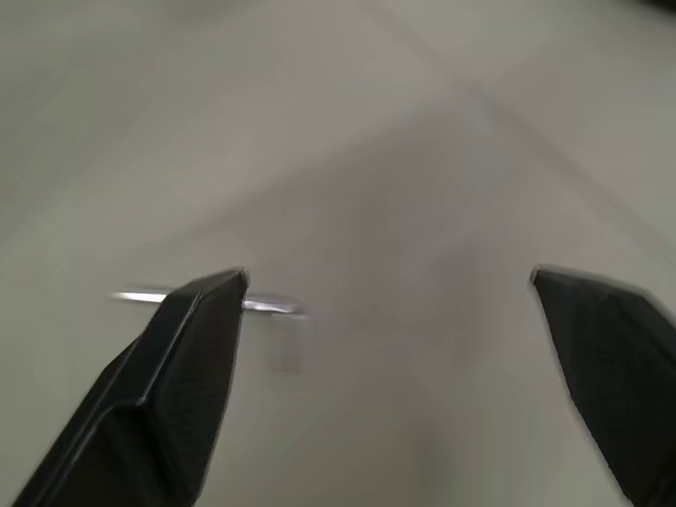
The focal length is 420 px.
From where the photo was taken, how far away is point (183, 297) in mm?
74

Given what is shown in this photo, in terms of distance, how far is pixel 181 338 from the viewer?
65 millimetres

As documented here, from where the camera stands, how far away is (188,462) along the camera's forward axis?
0.210ft

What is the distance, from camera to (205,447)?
0.228 feet

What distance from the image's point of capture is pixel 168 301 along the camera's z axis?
7.3 centimetres

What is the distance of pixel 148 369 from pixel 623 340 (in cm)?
7.5

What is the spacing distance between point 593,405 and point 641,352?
0.016 m

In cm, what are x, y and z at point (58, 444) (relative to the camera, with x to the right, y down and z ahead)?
(-3.6, 2.5, 5.4)

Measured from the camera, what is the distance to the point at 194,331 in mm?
68

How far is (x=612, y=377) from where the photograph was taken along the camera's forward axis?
0.071 meters

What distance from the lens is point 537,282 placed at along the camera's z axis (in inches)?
4.01

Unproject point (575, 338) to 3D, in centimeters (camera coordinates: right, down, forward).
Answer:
(4.8, 1.7, 8.2)

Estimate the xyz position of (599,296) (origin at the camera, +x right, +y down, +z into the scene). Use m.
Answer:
(0.049, 0.008, 0.077)

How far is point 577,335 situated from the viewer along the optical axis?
0.268 ft
